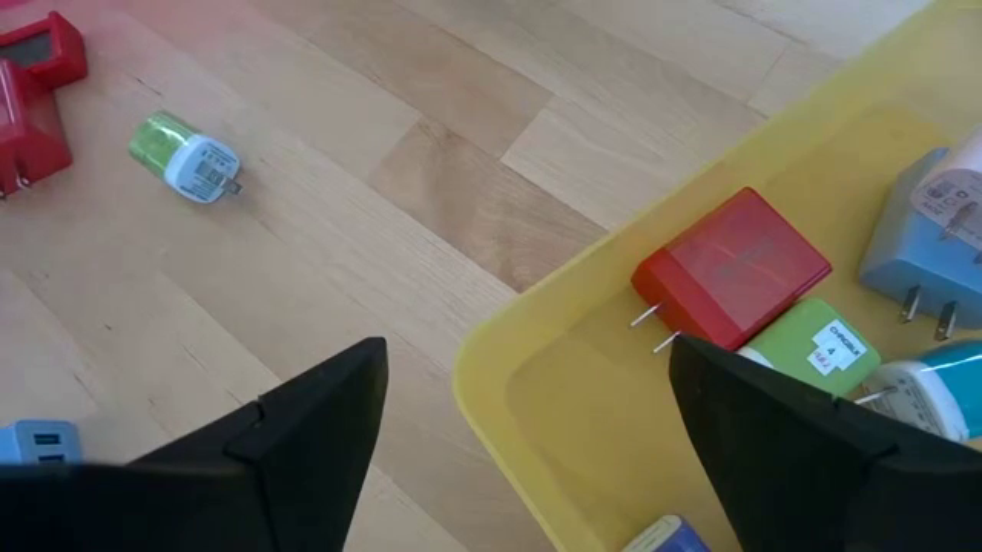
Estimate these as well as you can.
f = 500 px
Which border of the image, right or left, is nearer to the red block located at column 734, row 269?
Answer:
Right.
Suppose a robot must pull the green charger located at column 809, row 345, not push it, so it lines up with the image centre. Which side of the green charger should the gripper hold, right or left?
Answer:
Left.
